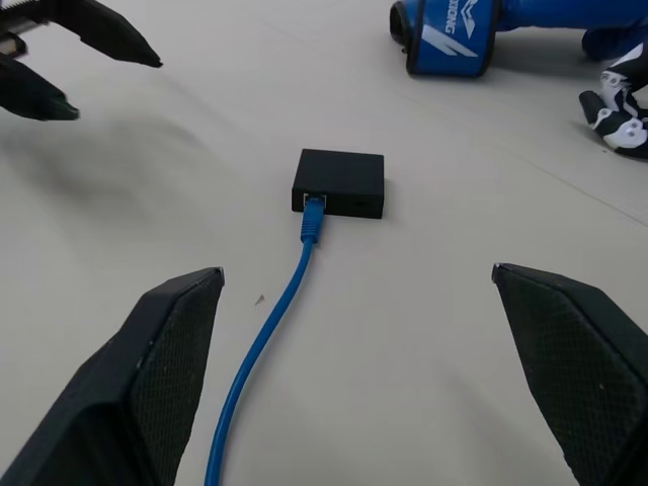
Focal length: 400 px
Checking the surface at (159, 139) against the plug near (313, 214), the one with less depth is the plug near (313, 214).
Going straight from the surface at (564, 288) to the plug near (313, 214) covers 0.172 meters.
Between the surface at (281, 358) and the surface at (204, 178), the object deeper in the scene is the surface at (204, 178).
